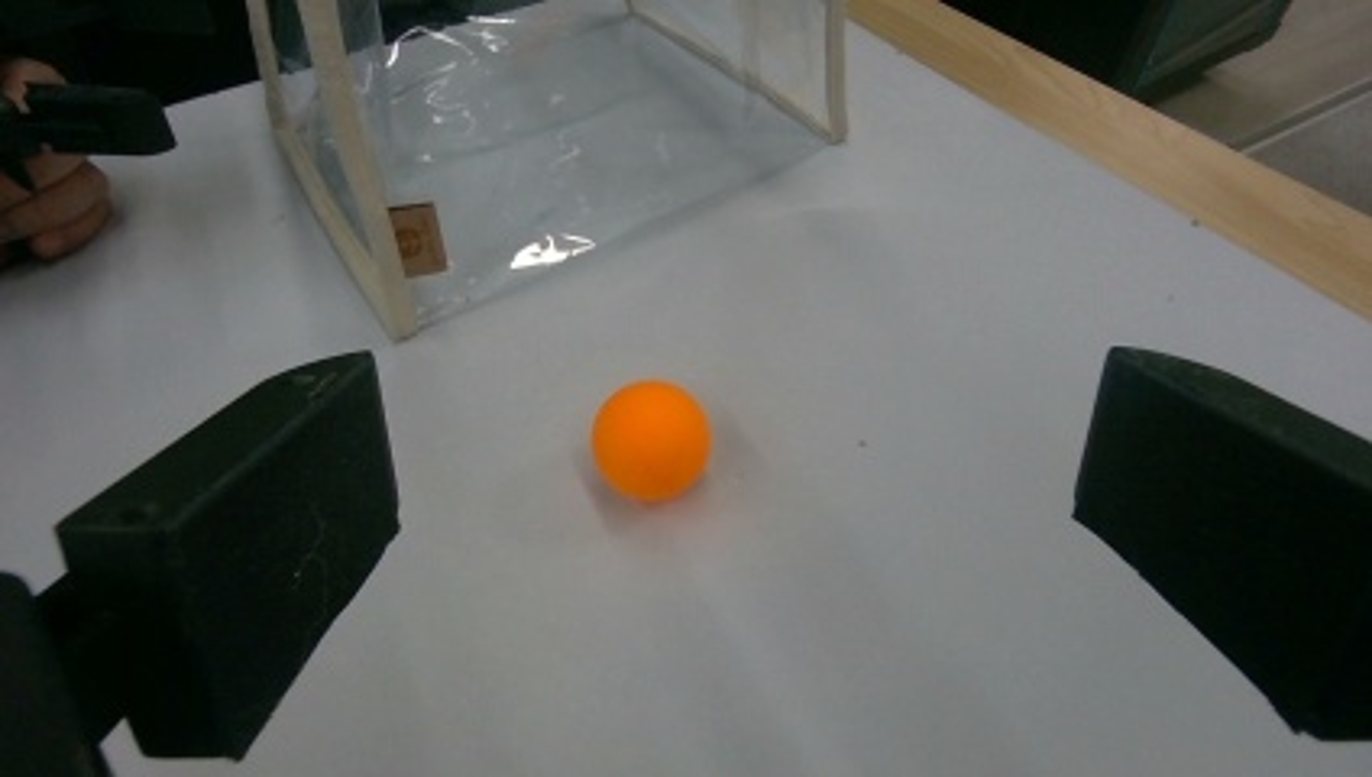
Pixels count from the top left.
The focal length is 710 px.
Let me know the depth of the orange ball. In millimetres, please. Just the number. 222
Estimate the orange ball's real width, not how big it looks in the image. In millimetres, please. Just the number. 38
